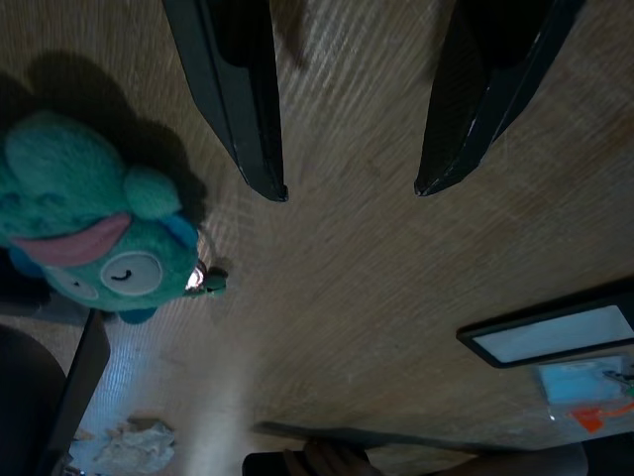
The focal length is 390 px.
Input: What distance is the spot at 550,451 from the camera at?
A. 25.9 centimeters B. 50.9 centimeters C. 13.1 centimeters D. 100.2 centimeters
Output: B
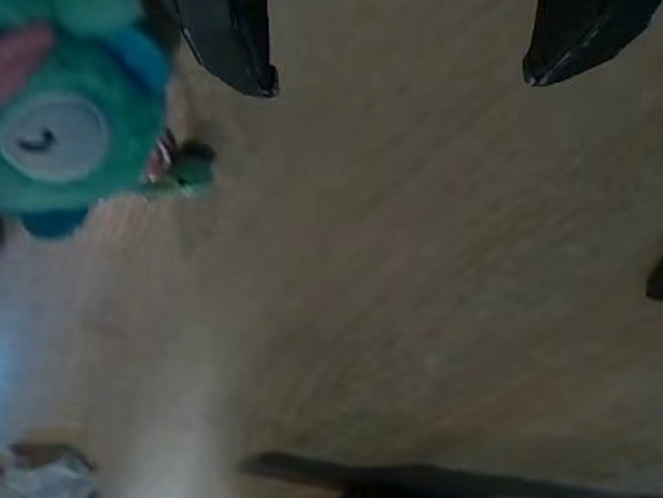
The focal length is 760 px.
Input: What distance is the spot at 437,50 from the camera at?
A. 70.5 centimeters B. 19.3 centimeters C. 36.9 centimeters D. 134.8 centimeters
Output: B
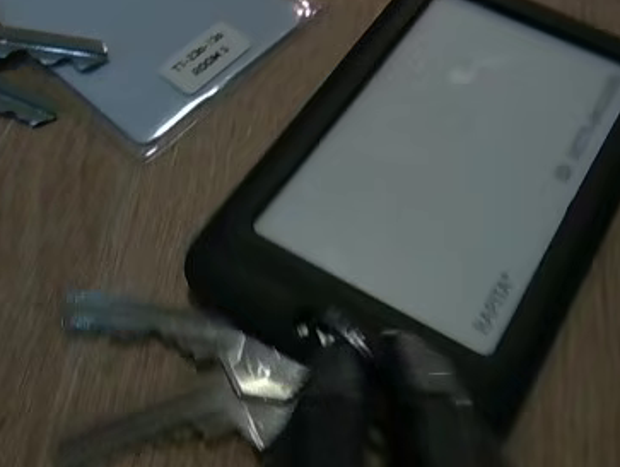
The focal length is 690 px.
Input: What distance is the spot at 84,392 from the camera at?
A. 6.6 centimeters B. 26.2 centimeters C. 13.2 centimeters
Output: C
